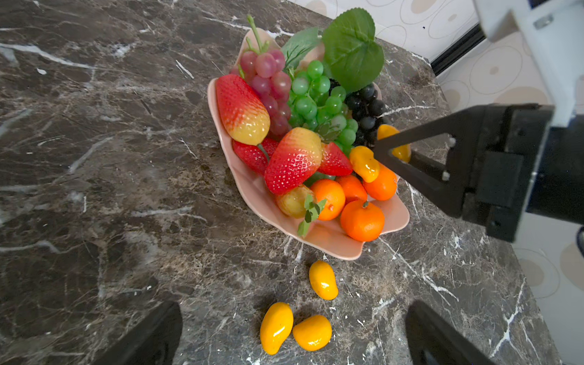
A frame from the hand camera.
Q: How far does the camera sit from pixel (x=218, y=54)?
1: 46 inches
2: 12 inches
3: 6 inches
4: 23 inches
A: 2
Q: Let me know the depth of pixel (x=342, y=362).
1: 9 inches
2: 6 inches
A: 1
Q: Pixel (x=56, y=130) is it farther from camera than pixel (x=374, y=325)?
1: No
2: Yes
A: 1
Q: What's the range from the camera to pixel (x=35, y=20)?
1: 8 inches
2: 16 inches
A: 1
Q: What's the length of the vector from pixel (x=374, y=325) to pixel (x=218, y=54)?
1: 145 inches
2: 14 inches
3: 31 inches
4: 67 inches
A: 2
